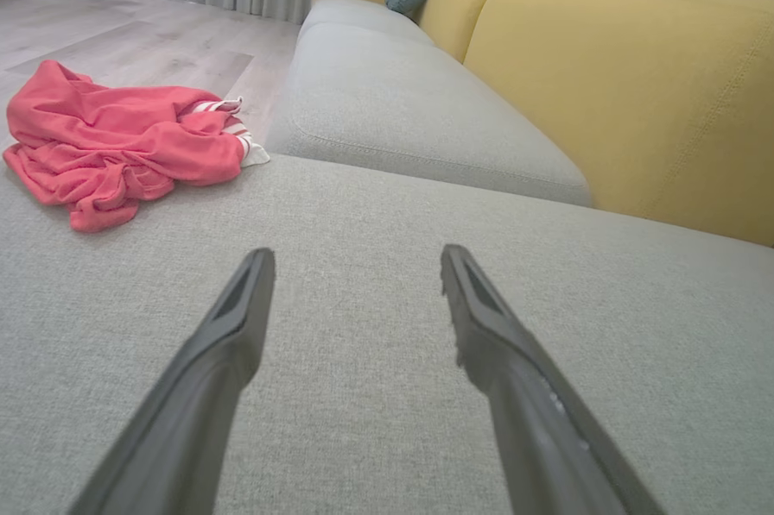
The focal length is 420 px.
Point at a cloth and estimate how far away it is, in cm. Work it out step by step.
Location: (161, 149)
Endpoints: (12, 135), (231, 178)
Span in pixels = sqrt((231 - 12)^2 + (178 - 135)^2) = 223 px
Actual span: about 19.3 cm
Distance from the camera = focal length * actual span / span in pixels = 420 * 19.3 / 223 = 36.3 cm
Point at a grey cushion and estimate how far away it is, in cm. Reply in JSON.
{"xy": [388, 110], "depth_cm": 72.2}
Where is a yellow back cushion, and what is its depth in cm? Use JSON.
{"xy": [699, 89], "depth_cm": 61.5}
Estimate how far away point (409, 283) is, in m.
0.304
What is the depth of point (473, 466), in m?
0.206
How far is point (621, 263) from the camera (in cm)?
39.4
